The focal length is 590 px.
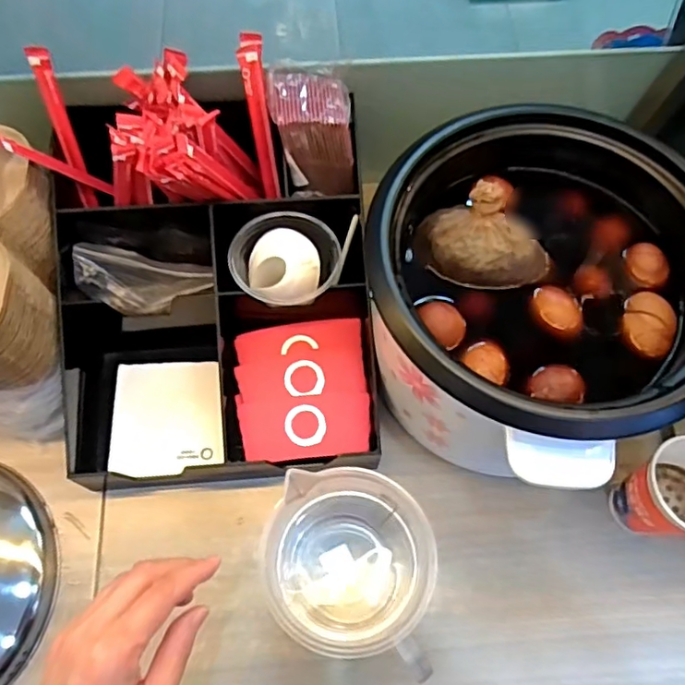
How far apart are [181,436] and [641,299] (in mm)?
433

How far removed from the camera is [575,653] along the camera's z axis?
526mm

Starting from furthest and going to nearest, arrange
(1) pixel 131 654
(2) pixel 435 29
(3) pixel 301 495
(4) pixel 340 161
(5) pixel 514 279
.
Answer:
(2) pixel 435 29 > (4) pixel 340 161 > (5) pixel 514 279 > (3) pixel 301 495 > (1) pixel 131 654

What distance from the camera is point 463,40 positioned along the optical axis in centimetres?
217.7

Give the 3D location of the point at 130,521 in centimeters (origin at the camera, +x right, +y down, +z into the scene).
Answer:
(-20.3, 17.1, 56.9)

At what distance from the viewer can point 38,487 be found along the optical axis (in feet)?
1.90

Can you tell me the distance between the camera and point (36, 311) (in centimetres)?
50.9

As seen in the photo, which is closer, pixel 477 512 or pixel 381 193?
pixel 381 193

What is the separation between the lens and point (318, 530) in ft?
1.74

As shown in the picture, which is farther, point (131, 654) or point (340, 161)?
point (340, 161)

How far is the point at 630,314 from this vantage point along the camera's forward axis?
468 millimetres

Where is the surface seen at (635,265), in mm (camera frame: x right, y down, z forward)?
(241, -63, 488)

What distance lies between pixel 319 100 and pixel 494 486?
1.266ft

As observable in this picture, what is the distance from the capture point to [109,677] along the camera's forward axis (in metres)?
0.31

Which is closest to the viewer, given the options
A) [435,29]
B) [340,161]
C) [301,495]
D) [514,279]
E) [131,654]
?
[131,654]

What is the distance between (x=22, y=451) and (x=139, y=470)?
12.4cm

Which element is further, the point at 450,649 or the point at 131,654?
the point at 450,649

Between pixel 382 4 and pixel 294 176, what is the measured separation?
2.04 m

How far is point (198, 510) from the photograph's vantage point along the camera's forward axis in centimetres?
57.2

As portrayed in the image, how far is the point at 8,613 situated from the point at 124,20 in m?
2.28

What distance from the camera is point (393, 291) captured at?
16.55 inches

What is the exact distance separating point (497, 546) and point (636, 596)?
0.13 meters

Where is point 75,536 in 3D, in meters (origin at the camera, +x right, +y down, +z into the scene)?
(-0.254, 0.185, 0.564)
